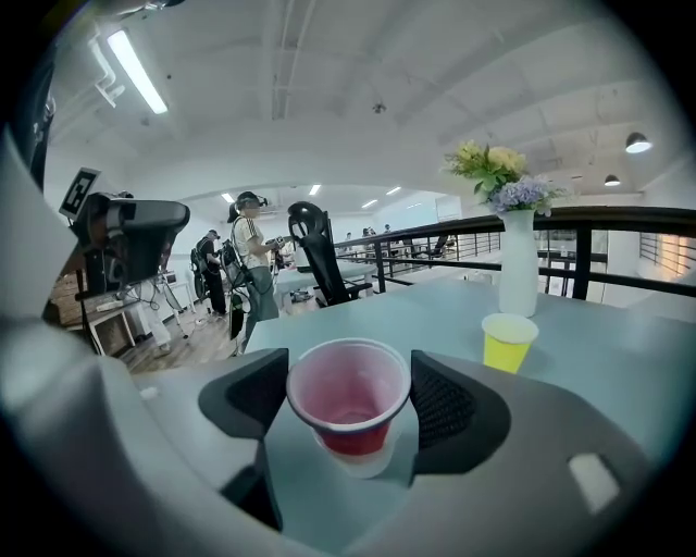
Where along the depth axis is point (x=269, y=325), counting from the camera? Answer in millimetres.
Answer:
451 millimetres
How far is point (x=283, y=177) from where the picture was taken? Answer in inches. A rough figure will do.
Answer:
97 inches
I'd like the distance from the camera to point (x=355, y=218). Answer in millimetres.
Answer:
5236 millimetres
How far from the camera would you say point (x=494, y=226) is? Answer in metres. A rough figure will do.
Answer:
0.57 metres
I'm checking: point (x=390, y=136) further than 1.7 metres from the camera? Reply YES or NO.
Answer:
YES
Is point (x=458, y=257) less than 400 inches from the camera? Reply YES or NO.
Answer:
YES
